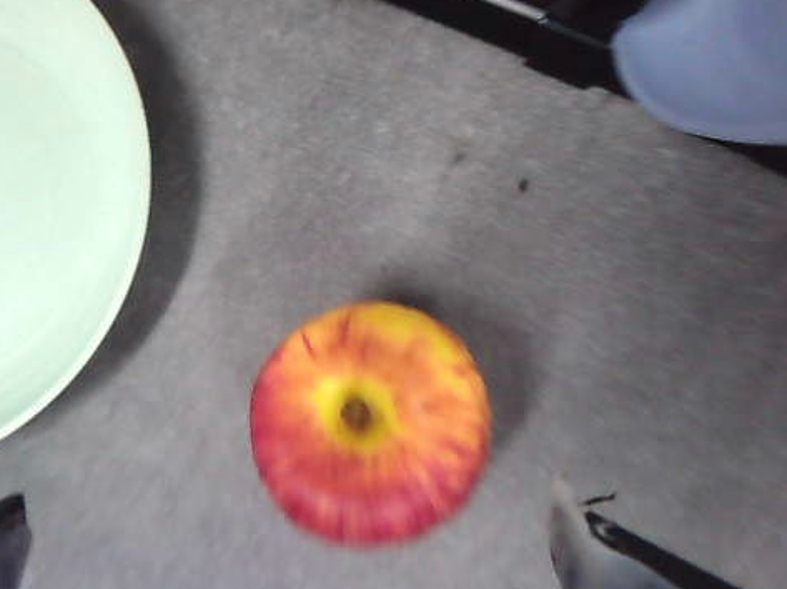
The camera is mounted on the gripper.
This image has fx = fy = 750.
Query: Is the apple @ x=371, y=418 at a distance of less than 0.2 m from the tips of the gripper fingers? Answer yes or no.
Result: yes
